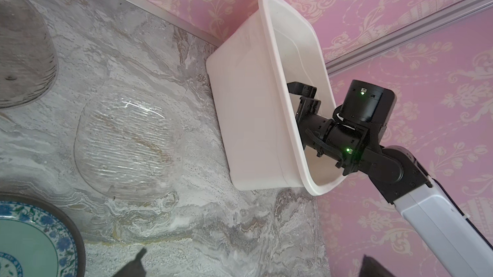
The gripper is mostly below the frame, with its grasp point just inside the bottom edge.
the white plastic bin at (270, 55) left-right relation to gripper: right
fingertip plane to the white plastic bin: 11.8 inches
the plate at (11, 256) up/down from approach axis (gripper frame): down: 3.8 inches
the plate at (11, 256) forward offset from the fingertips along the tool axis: 3.4 inches
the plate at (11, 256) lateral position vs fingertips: left: 9.0 inches
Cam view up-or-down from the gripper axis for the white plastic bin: up
